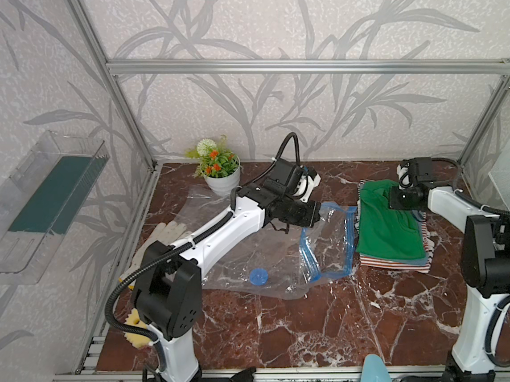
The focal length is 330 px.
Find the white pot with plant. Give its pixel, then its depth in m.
(220, 168), 1.012 m
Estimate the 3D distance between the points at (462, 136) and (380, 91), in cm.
38.1
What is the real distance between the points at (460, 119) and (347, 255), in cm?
63.4
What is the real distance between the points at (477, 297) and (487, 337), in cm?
9.4
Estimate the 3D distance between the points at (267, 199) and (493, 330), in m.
0.482
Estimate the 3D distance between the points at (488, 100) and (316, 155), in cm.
60.2
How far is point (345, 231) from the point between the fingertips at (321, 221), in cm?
13.6
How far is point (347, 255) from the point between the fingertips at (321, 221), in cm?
16.8
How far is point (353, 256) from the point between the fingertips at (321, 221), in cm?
17.0
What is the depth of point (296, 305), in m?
0.889
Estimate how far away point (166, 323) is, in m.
0.477
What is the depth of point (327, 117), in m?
1.135
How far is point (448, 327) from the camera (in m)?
0.853
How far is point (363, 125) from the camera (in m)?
1.158
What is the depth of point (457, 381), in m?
0.662
